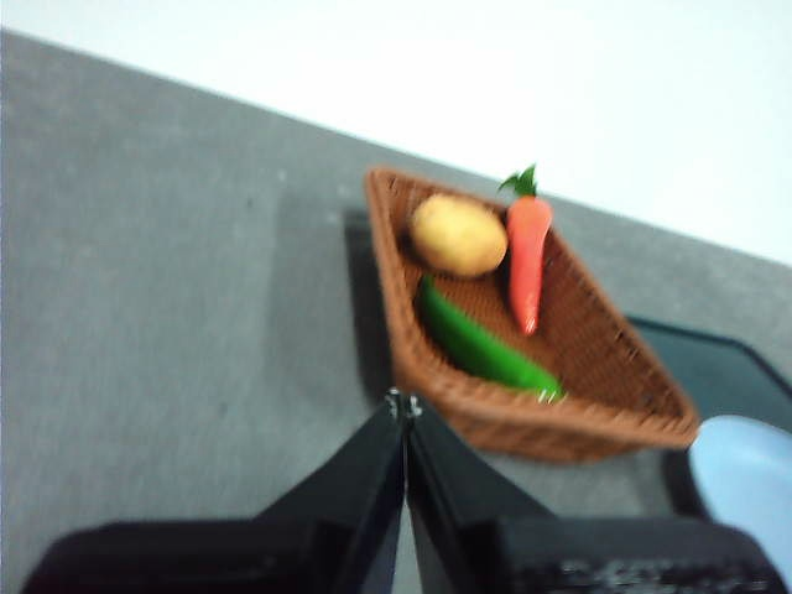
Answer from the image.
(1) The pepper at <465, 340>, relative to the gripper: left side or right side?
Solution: Right, that's it.
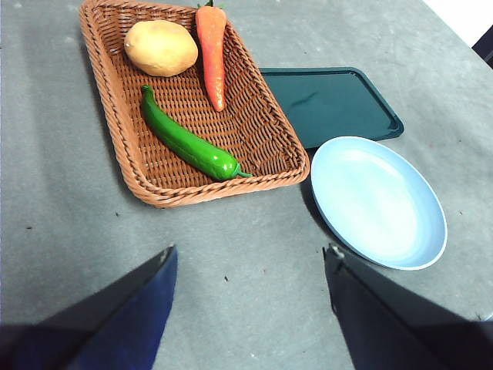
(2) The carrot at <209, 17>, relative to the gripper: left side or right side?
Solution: Left, that's it.
